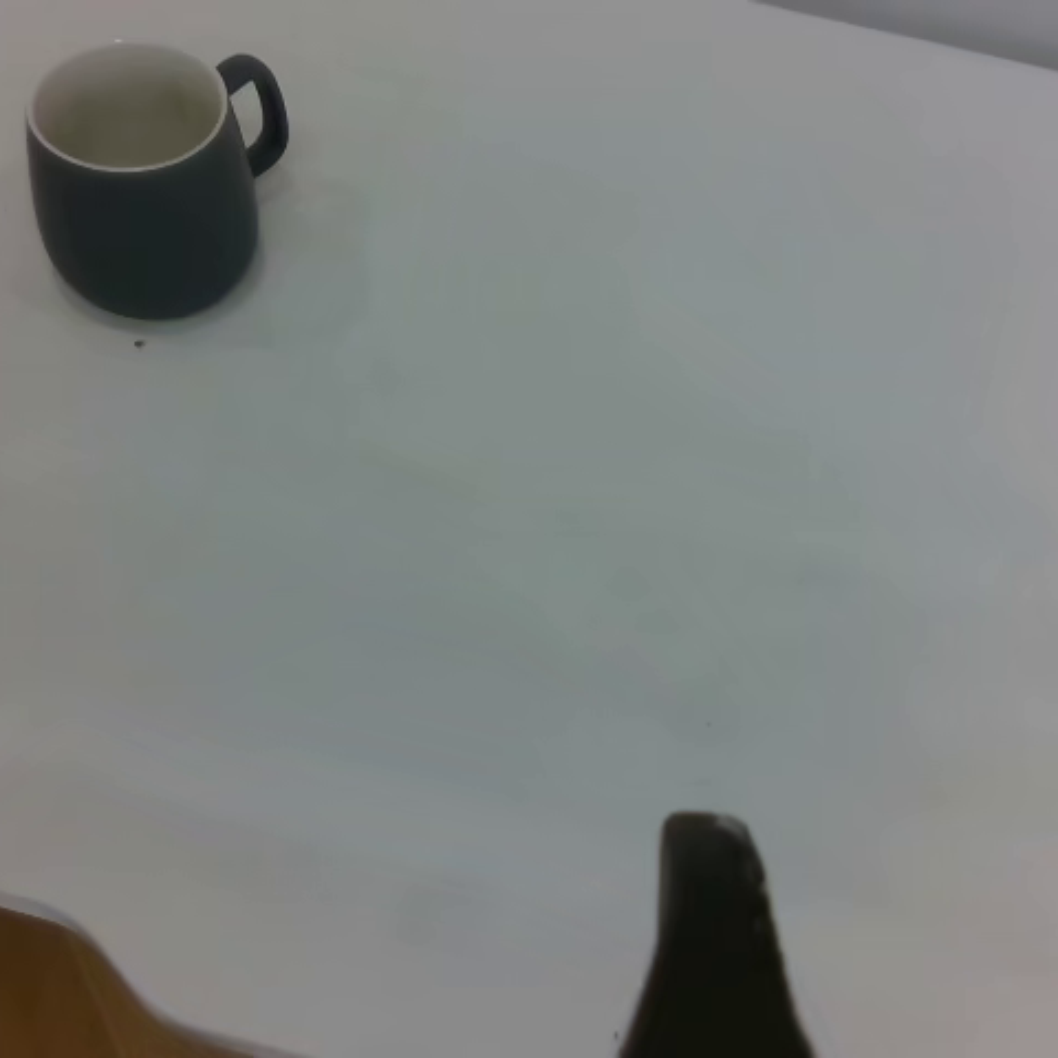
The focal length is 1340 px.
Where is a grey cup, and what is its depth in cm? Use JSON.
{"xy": [142, 186], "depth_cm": 53.6}
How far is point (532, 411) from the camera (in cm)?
58.4
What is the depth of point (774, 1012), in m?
0.090
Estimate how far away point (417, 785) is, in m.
0.492
